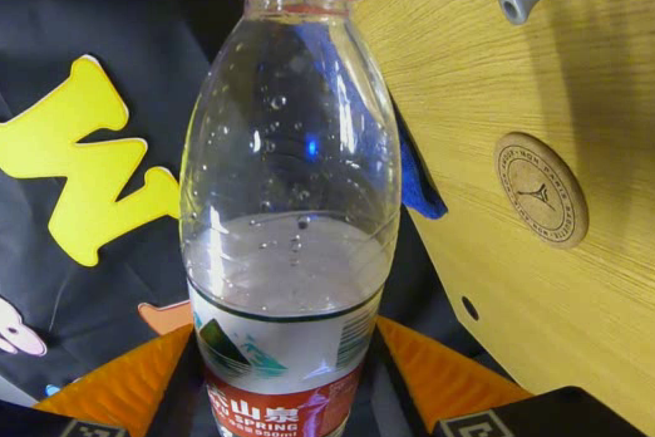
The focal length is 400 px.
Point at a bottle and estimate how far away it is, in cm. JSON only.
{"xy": [291, 153], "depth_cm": 8.8}
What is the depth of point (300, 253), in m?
0.09
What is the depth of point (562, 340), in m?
0.31
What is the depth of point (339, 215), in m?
0.09
